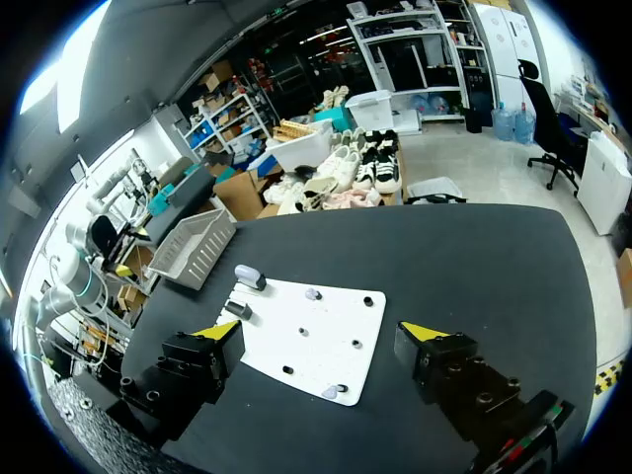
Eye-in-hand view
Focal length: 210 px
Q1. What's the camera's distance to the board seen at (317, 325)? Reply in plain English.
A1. The camera is separated from the board seen at (317, 325) by 28.2 cm.

